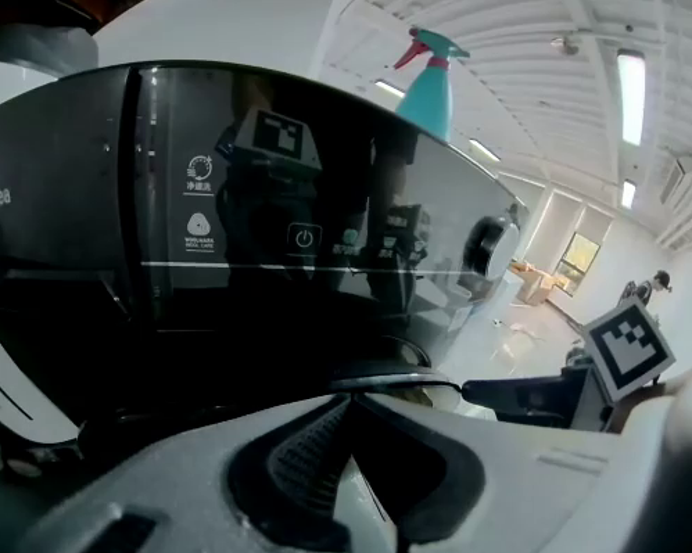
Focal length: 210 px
[request] quick q: the spot at pixel x=463, y=208 under 0.2 meters from the cam? (Y/N)
[reply] Y
[request] quick q: the spot at pixel x=483, y=162 under 2 meters from the cam? (Y/N)
[reply] N
[request] quick q: the spot at pixel x=466, y=133 under 2 meters from the cam? (Y/N)
[reply] N
[request] quick q: the spot at pixel x=180, y=280 under 0.2 meters from the cam? (Y/N)
[reply] Y
[request] quick q: the spot at pixel x=495, y=197 under 0.09 meters from the cam? (Y/N)
[reply] N
[request] quick q: the spot at pixel x=509, y=147 under 2 meters from the cam? (Y/N)
[reply] N
